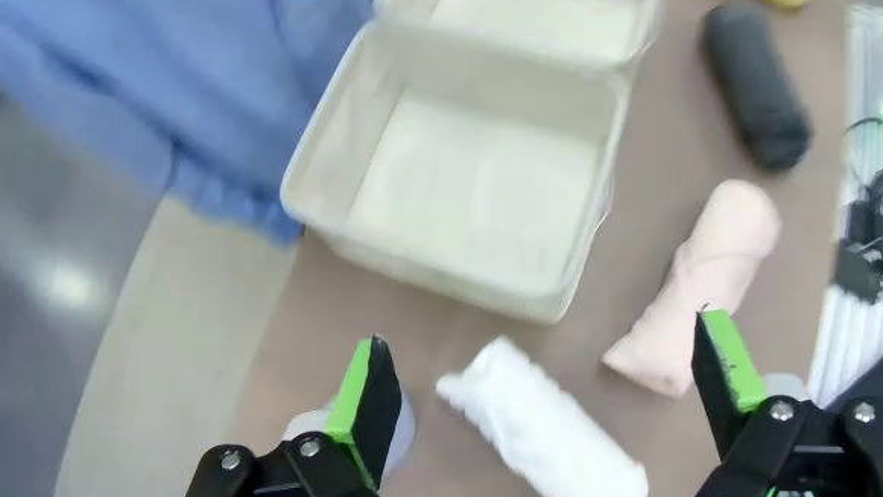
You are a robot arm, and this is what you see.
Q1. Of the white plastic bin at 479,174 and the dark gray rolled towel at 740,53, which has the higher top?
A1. The white plastic bin

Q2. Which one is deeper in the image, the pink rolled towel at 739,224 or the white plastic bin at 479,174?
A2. The white plastic bin

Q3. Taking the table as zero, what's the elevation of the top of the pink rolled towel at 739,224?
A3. 8.1 centimetres

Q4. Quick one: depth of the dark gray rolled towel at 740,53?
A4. 57.1 centimetres

